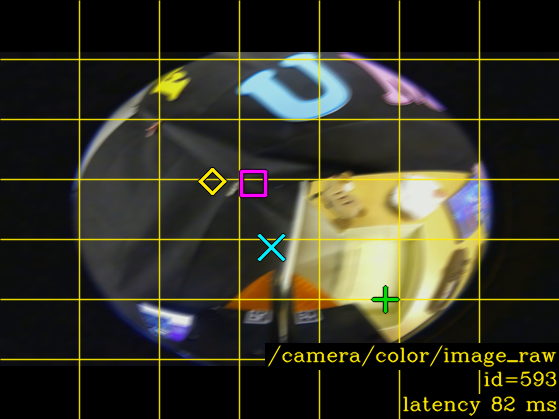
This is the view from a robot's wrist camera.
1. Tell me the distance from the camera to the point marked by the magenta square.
83.8 centimeters
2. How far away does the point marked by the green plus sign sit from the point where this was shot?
25.0 centimeters
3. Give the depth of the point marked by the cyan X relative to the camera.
94.9 centimeters
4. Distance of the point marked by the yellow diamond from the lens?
71.8 centimeters
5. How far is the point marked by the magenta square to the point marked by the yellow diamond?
25.1 centimeters
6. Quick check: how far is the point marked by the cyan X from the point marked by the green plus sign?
79.0 centimeters
